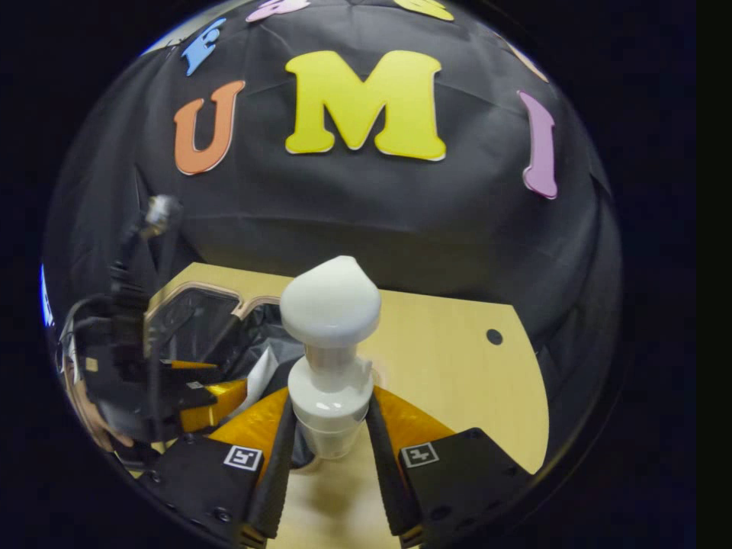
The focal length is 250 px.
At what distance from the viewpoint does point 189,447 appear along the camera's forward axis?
0.047 metres

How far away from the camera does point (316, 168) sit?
54.1 centimetres

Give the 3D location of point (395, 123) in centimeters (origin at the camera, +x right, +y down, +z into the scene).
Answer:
(8.3, -39.6, 47.9)

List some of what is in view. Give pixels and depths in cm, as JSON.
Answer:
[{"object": "white pump bottle", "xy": [330, 335], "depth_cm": 7.1}, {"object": "wooden table", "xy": [452, 366], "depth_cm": 45.1}, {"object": "suitcase", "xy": [208, 293], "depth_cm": 55.4}]

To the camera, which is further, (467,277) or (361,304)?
(467,277)

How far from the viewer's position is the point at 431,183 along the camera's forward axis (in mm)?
552

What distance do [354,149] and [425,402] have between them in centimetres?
60.3

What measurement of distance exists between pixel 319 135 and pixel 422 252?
41.7cm

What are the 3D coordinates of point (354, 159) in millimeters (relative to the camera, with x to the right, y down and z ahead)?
(-17, -304, 529)

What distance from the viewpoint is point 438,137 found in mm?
488

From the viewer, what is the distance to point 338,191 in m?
0.575

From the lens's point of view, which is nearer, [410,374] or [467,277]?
[410,374]

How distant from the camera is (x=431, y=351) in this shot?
0.485 meters

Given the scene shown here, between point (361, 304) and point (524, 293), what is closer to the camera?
point (361, 304)

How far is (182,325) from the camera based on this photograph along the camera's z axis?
444 mm

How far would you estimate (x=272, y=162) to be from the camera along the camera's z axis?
0.523 meters

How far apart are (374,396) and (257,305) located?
0.459 meters

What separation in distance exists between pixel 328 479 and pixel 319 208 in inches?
24.88
